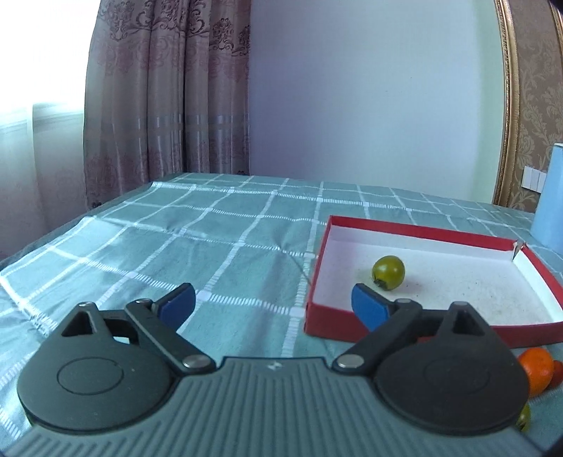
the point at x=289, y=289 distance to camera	254 millimetres
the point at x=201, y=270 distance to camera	278 millimetres
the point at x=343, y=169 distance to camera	1188 millimetres
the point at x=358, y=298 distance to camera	130 millimetres
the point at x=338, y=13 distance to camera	917 millimetres
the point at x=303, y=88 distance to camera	1135 millimetres
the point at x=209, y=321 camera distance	207 millimetres
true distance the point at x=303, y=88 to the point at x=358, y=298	1219 millimetres
